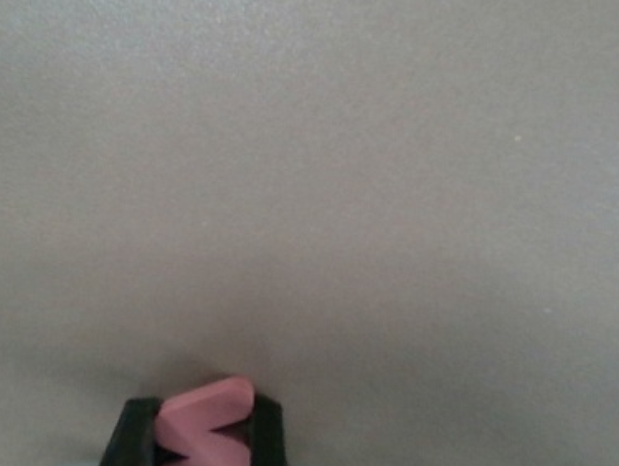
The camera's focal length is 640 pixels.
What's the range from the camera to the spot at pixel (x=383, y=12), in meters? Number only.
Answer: 0.147
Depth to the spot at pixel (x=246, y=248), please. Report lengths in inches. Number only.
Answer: 6.0
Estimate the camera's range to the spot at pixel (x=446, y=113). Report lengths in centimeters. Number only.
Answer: 15.0
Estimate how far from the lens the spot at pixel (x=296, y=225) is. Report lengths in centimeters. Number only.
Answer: 15.2
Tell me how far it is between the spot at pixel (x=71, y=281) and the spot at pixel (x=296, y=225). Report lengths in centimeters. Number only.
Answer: 5.6
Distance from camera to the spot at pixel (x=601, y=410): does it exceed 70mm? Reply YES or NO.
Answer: YES
